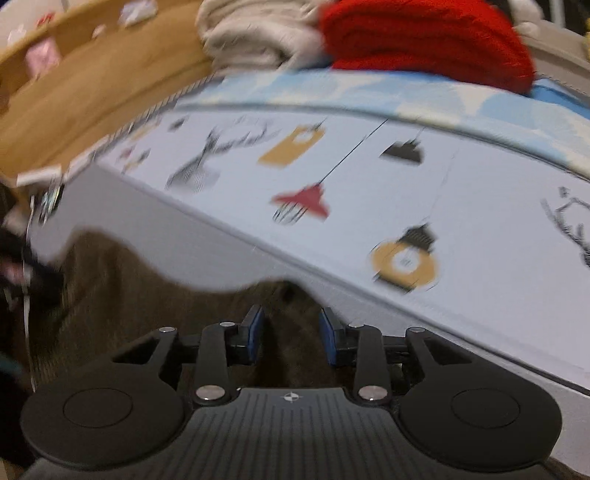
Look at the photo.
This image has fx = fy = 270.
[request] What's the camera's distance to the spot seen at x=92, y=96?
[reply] 72.1 cm.
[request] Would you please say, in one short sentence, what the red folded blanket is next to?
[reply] The red folded blanket is next to a cream-coloured folded blanket.
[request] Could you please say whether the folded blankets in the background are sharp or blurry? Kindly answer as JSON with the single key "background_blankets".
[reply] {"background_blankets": "blurry"}
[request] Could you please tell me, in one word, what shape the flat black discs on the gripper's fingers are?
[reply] Round
